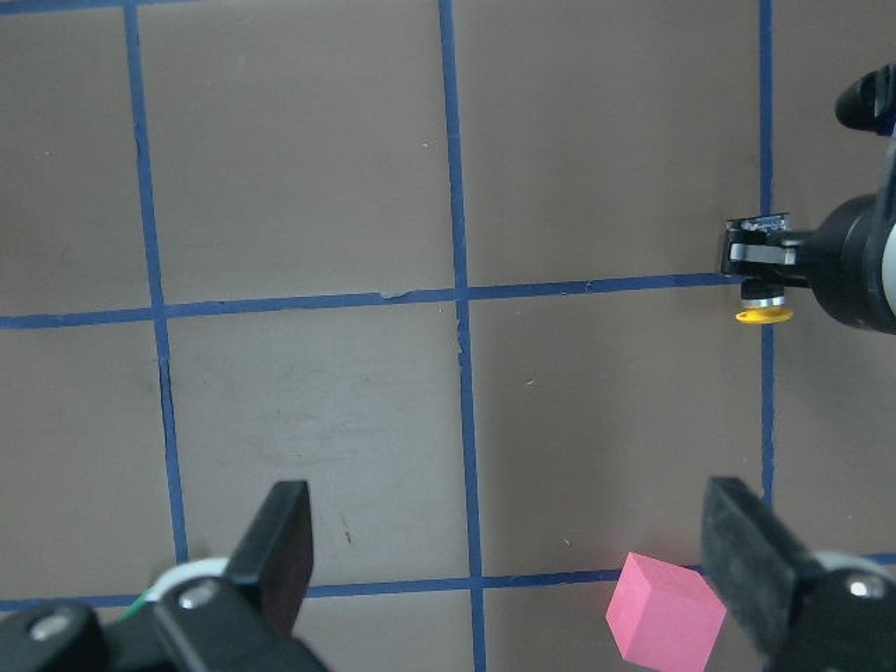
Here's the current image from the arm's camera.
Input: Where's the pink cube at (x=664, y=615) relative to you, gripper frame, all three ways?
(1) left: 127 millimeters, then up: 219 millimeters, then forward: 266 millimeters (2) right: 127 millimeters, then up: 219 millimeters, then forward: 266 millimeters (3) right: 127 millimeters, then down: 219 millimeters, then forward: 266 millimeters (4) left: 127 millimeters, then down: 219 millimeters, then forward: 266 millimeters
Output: 3
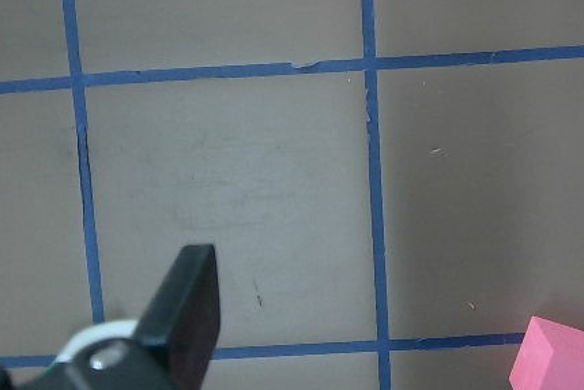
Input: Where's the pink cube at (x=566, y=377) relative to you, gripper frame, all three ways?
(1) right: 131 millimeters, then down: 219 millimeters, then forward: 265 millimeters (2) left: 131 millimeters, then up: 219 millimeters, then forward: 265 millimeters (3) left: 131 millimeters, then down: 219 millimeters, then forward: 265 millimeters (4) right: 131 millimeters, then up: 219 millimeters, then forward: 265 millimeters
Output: 1
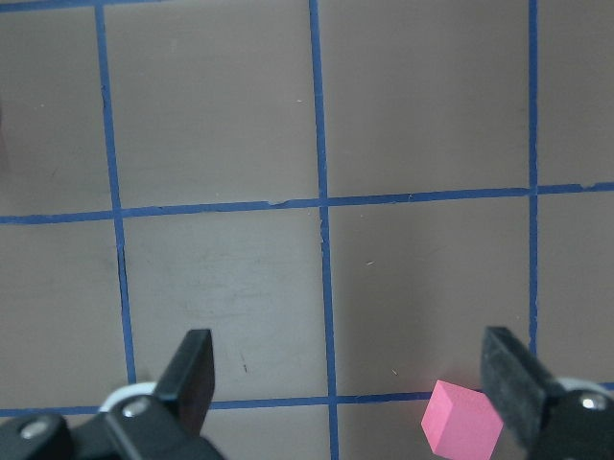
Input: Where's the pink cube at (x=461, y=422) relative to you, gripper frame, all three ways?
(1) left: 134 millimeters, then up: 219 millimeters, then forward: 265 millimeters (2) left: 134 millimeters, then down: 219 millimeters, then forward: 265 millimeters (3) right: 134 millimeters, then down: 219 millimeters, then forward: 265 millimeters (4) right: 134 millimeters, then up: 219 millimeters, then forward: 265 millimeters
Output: 3
